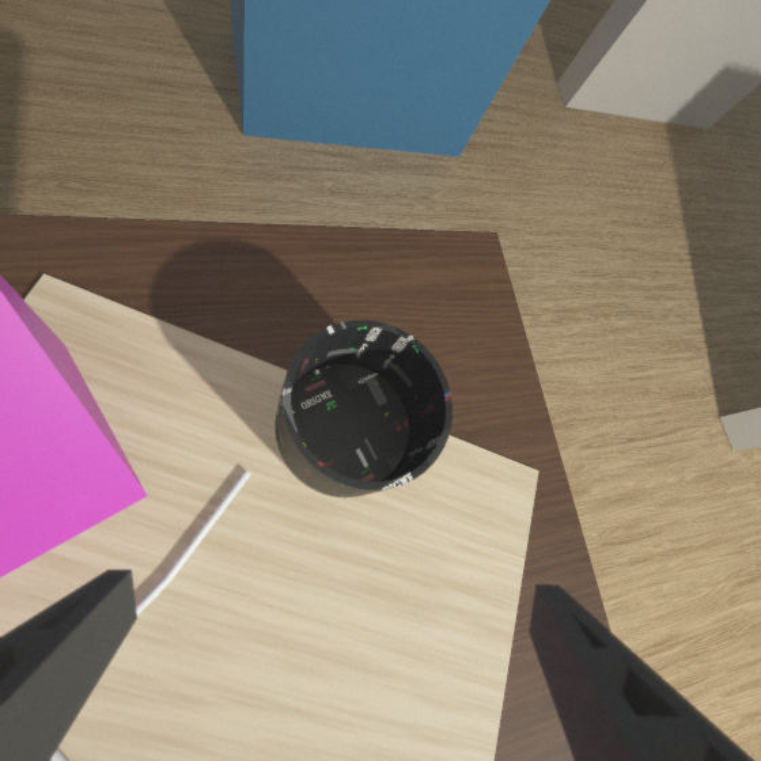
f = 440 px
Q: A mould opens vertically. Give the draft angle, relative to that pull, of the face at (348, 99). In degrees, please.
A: about 0 deg
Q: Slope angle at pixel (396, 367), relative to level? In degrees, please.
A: about 89 deg
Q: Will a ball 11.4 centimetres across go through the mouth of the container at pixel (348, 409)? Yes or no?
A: no
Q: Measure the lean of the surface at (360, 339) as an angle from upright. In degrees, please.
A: about 1 deg
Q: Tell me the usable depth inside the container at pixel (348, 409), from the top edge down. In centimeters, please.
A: about 4.7 centimetres
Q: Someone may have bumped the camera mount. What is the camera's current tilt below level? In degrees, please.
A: about 65 deg
